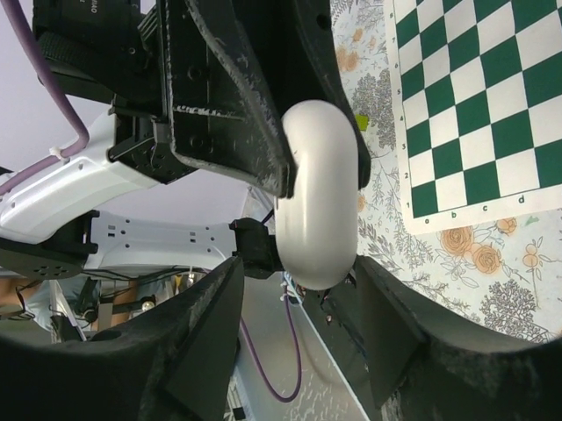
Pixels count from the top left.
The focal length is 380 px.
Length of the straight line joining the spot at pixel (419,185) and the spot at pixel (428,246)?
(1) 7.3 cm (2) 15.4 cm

1

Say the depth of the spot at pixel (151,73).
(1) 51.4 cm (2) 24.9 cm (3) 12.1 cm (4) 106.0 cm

2

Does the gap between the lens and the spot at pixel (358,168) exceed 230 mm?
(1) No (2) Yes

1

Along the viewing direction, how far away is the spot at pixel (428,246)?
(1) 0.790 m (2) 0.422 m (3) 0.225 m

2

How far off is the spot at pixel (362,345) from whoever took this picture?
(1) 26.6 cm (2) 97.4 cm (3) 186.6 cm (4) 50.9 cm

4

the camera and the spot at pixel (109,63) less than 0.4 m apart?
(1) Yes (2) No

1

